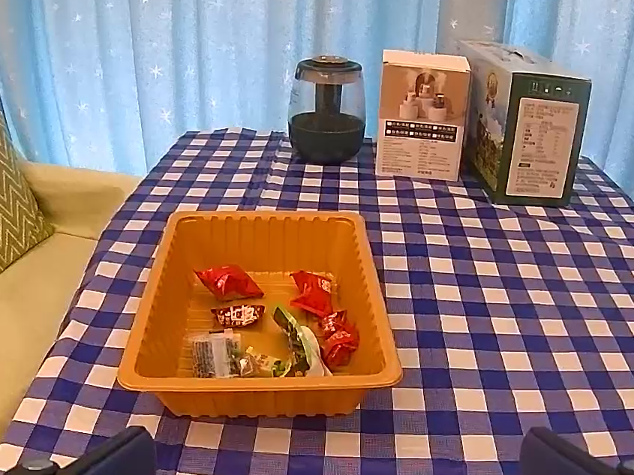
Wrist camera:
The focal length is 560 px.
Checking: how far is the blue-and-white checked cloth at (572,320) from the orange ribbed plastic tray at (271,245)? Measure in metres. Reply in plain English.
Measured in 3D, the distance from the blue-and-white checked cloth at (572,320) to the orange ribbed plastic tray at (271,245) is 0.346 m.
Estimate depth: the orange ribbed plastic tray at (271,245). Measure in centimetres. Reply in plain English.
From where the picture was taken, the orange ribbed plastic tray at (271,245) is about 62.3 cm away.
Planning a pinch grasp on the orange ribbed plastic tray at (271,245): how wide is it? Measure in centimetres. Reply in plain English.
Width-wise, the orange ribbed plastic tray at (271,245) comes in at 21.5 cm.
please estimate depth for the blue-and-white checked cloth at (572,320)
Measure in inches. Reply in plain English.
The blue-and-white checked cloth at (572,320) has a depth from the camera of 23.1 in.
